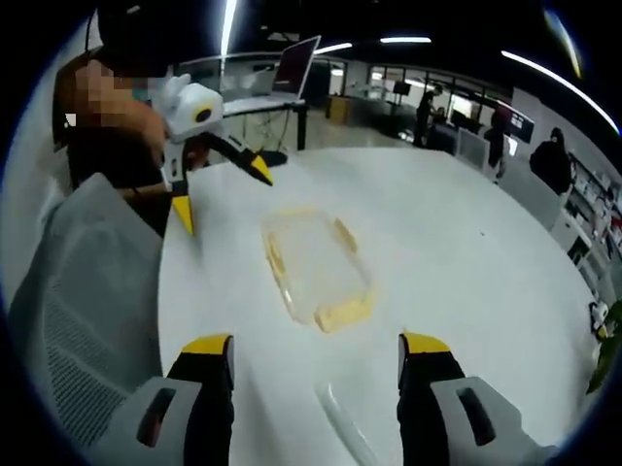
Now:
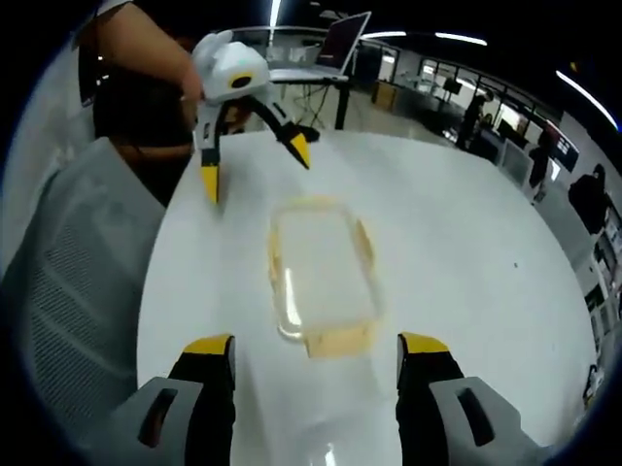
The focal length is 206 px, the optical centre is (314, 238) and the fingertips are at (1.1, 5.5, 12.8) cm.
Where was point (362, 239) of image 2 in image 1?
[344, 235]
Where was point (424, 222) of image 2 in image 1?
[393, 215]
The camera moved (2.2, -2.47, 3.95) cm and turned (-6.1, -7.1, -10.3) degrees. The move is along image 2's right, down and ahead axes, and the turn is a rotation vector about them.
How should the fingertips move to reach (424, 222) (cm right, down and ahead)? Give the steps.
Same point in image 1: (393, 215)
Lens distortion: too large to triangulate
Depth ≈ 29.1 cm
Right of the camera ≈ 17.4 cm
Down from the camera ≈ -2.5 cm
From the fingertips = (right, down, depth) - fingertips = (17.4, -2.5, 29.1) - (1.1, 5.5, 12.8) = (16.3, -8.0, 16.3) cm
Between the fingers? no
